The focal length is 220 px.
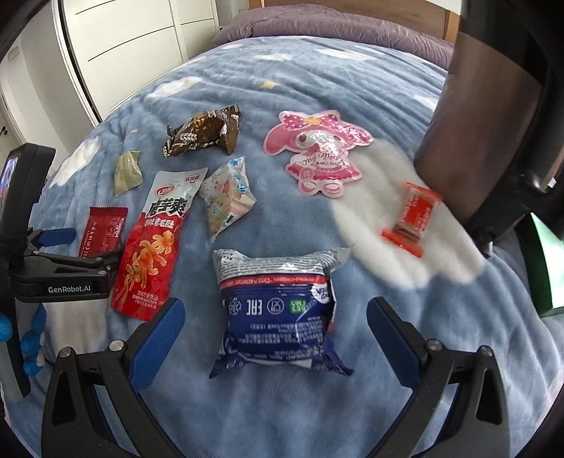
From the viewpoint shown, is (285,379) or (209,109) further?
(209,109)

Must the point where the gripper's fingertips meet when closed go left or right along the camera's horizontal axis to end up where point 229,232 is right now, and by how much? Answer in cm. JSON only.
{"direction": "left", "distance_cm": 3.4}

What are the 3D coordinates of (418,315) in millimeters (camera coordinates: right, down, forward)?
(91, 51, 110)

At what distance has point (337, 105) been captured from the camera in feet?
0.74

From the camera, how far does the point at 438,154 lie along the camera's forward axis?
0.14 meters

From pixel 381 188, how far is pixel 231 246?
0.13m

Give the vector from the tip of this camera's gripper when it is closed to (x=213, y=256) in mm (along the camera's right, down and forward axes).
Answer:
(-42, -23, 10)

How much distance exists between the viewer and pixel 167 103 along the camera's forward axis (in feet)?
0.95

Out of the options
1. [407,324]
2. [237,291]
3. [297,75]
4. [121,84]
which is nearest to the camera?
[407,324]

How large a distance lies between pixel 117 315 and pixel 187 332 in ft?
0.22

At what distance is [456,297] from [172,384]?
197 millimetres

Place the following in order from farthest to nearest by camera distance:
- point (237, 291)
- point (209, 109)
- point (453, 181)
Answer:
point (209, 109) → point (453, 181) → point (237, 291)

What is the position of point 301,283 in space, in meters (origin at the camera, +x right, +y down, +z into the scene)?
(0.012, 0.022, 0.099)

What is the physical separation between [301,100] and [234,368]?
0.29 metres

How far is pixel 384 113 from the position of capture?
0.728 ft

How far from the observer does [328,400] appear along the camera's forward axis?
0.298 feet

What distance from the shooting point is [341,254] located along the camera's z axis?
0.12 meters

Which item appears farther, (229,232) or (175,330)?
(229,232)

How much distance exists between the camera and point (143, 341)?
6.6cm

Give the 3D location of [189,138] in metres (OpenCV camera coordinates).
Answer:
(-0.080, -0.091, 0.177)

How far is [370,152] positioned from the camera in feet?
0.59

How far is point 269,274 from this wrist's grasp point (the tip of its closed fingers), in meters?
0.03

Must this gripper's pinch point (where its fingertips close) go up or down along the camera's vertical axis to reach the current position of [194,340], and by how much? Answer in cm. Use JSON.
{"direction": "down", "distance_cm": 2.8}

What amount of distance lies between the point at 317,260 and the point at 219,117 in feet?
0.55

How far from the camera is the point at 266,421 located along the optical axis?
3.46 inches

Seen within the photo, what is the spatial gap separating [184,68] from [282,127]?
1.818ft

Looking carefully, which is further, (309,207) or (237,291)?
(309,207)
